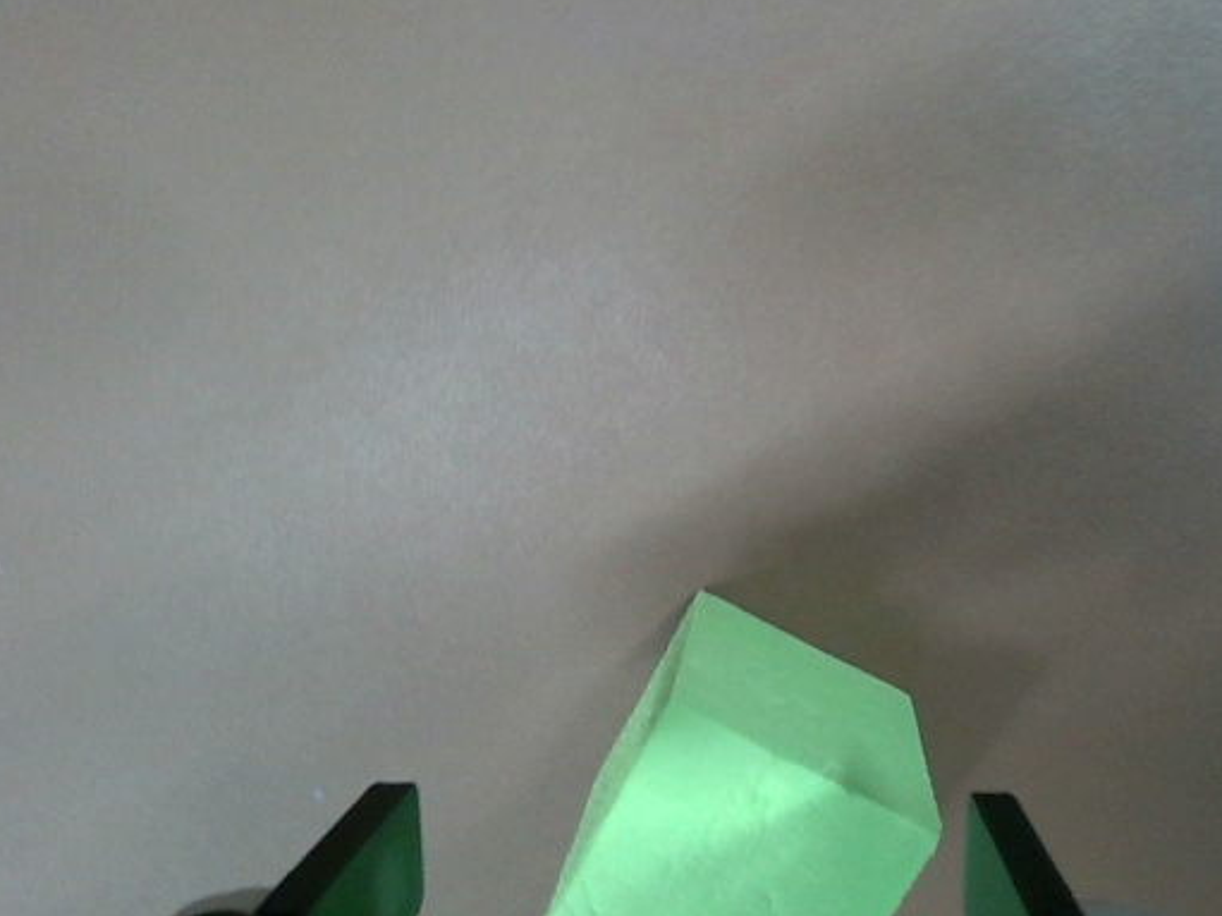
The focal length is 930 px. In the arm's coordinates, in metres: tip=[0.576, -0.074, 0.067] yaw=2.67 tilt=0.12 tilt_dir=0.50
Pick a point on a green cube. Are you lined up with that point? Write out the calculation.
Green cube: at (740, 850)
Where the gripper would land: (704, 798)
Offset right in the image ~ 0.007 m
Offset up in the image ~ -0.011 m
Image right, in the arm's axes = (cos(yaw), sin(yaw)) = (cos(2.67), sin(2.67)) = (-0.891, 0.454)
Image up, in the arm's axes = (-sin(yaw), cos(yaw)) = (-0.454, -0.891)
Move = offset right * image right + offset up * image up = 0.007 * (-0.891, 0.454) + (-0.011) * (-0.454, -0.891) = (-0.001, 0.013) m
Goal = tip + move = (0.576, -0.074) + (-0.001, 0.013) = (0.575, -0.061) m
Distance to move = sqrt((-0.001)**2 + 0.013**2) = 0.013 m
Lined up (within 0.02 m)? 0.013 < 0.02, so yes
